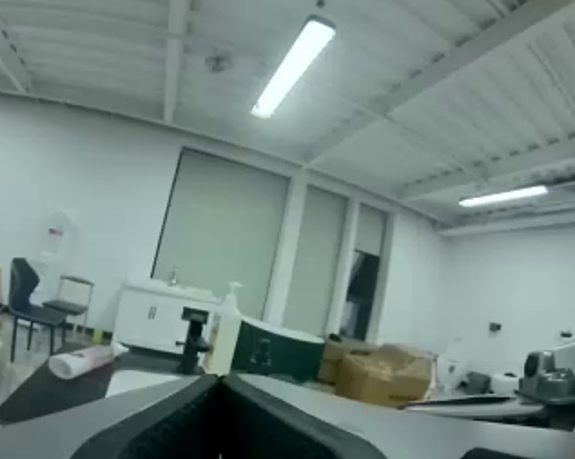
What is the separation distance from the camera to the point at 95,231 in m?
2.674

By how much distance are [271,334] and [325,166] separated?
95.65 inches

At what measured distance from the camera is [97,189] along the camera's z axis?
2.731 metres

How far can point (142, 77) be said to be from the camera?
245.4 cm

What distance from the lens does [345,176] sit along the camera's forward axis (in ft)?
13.541

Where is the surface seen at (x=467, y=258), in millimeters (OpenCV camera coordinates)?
(3338, 494, 4903)

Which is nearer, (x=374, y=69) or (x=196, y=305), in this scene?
(x=374, y=69)

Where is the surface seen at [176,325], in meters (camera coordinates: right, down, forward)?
(-1.103, 0.999, 2.559)

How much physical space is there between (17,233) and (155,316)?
197.9 cm

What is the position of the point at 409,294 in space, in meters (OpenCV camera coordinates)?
(2.139, 1.102, 4.752)

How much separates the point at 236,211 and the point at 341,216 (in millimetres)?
1691

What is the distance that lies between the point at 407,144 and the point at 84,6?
357.2 centimetres

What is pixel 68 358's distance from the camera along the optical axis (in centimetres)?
46.1

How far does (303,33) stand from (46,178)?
10.223ft

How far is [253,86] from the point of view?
2601mm

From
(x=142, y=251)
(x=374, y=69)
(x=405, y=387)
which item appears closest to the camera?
(x=374, y=69)

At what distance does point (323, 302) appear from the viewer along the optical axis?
4.080 m

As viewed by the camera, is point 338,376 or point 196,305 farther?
point 338,376

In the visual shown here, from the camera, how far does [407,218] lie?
4914mm

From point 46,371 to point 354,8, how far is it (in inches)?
96.41

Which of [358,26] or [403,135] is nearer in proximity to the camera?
[358,26]

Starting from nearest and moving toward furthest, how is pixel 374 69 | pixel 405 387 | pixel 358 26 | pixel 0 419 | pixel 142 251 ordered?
pixel 0 419
pixel 358 26
pixel 374 69
pixel 405 387
pixel 142 251

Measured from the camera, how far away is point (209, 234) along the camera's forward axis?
11.261ft
